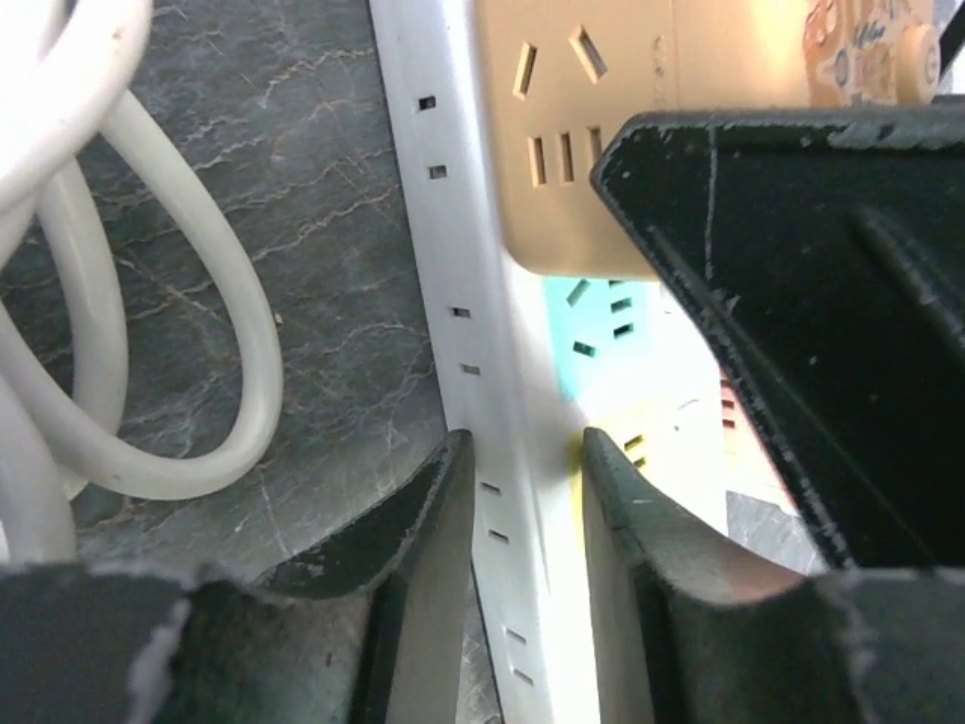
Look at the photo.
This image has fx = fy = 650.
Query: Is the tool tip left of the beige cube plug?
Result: Yes.
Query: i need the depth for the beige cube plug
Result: Approximately 0.097 m.
